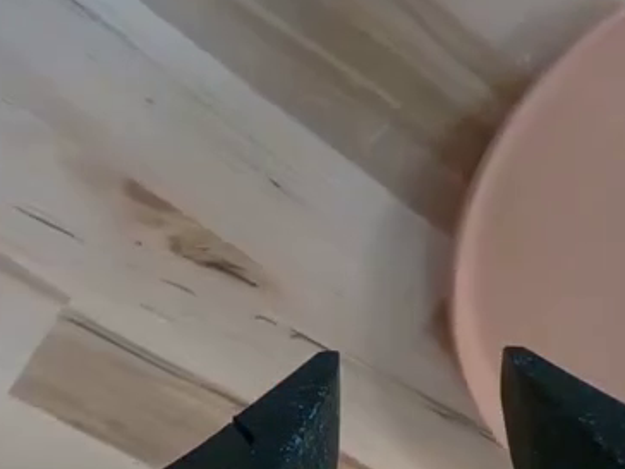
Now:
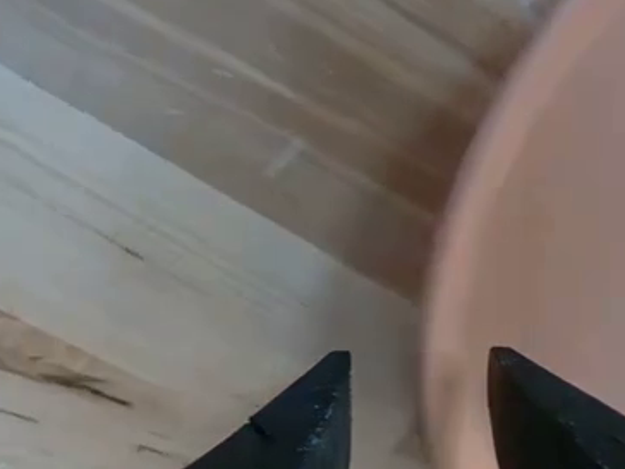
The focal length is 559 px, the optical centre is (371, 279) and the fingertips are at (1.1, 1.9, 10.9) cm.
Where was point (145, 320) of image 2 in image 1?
[277, 229]
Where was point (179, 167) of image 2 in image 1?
[314, 133]
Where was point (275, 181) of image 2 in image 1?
[370, 148]
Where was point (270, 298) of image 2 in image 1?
[355, 220]
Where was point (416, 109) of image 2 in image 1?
[455, 112]
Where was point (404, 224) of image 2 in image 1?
[444, 183]
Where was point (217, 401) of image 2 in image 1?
[314, 288]
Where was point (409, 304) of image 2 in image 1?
[444, 235]
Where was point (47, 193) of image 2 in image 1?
[228, 141]
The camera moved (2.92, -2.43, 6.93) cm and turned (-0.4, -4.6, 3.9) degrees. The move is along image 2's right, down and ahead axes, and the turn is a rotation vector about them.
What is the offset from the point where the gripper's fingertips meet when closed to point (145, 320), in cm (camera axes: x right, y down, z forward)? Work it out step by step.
Match in image 1: (277, 229)
Lens distortion: small
Without the rotation = (277, 229) rotated by (0.4, 4.6, -3.9) degrees = (319, 231)
Disparity in x = 319 - 145 = 174 px
Pixels from centre = 319 - 371 = -52 px
Depth = (focal length * move right - pixels from centre * move ahead) / disparity = (559 * 2.92 - (-52) * 6.93) / 174 = (1632.28 - (-360.36)) / 174 = 1992.64 / 174 = 11.5 cm
Right of the camera = (x - centre x) * depth / focal length = (145 - 371) * 11.5 / 559 = -4.6 cm
Down from the camera = (y - centre y) * depth / focal length = (320 - 279) * 11.5 / 559 = 0.8 cm
Offset = (right, down, depth) - fingertips = (-4.6, 0.8, 11.5) - (1.1, 1.9, 10.9) = (-5.7, -1.1, 0.6) cm
Would the fingertips close on that exact spot? no
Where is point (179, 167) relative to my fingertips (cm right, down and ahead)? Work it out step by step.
Match in image 1: (314, 133)
Lens distortion: small
Without the rotation = (314, 133) rotated by (0.4, 4.6, -3.9) degrees = (349, 132)
Disparity in x = 349 - 179 = 170 px
Pixels from centre = 349 - 371 = -22 px
Depth = (focal length * move right - pixels from centre * move ahead) / disparity = (559 * 2.92 - (-22) * 6.93) / 170 = (1632.28 - (-152.46)) / 170 = 1784.74 / 170 = 10.5 cm
Right of the camera = (x - centre x) * depth / focal length = (179 - 371) * 10.5 / 559 = -3.6 cm
Down from the camera = (y - centre y) * depth / focal length = (167 - 279) * 10.5 / 559 = -2.1 cm
Offset = (right, down, depth) - fingertips = (-3.6, -2.1, 10.5) - (1.1, 1.9, 10.9) = (-4.7, -4.0, -0.4) cm
Would the fingertips close on that exact spot? no
